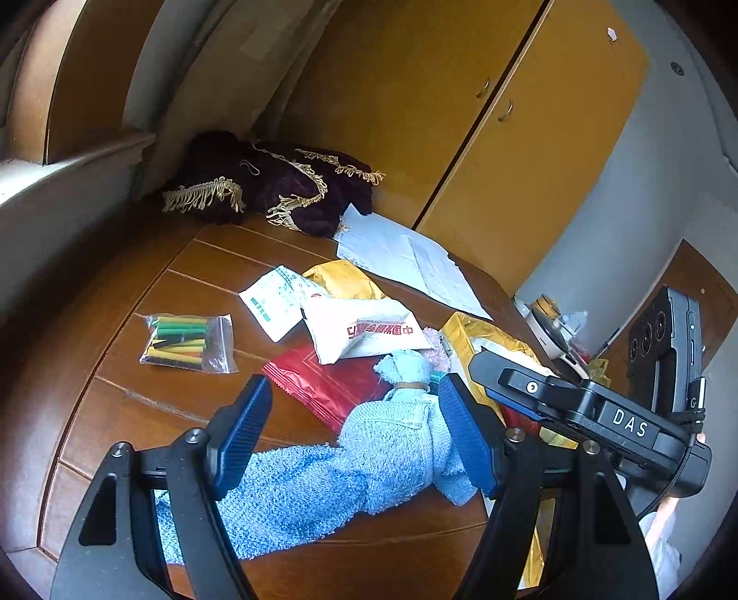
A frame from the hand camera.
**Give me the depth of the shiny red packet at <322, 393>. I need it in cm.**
18.6

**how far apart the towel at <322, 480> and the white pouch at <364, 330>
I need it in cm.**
11.5

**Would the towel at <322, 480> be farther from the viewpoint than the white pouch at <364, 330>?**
nope

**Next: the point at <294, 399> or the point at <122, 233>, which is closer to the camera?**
point at <294, 399>

